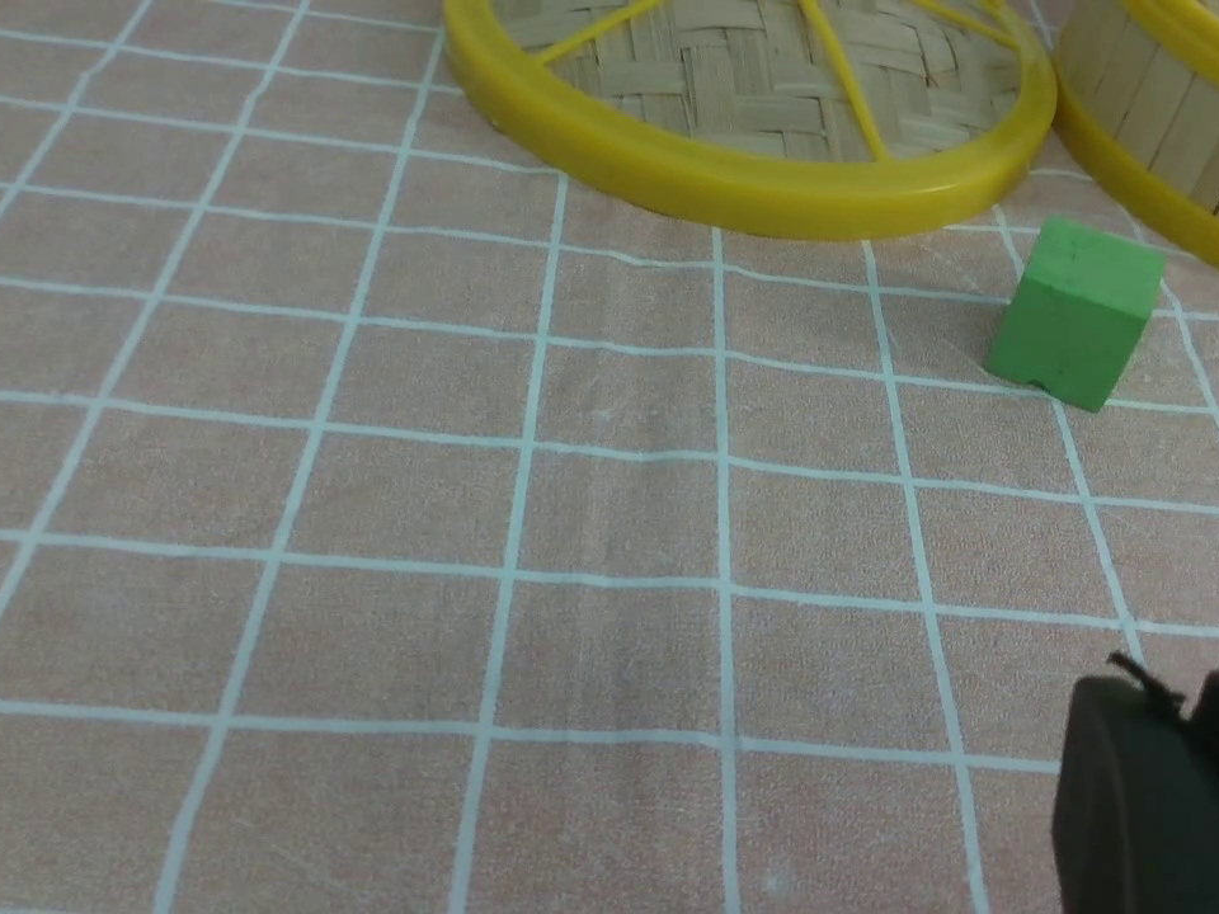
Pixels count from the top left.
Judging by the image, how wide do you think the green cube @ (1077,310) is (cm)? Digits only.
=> 3.8
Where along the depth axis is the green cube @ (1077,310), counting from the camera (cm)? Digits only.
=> 32.6
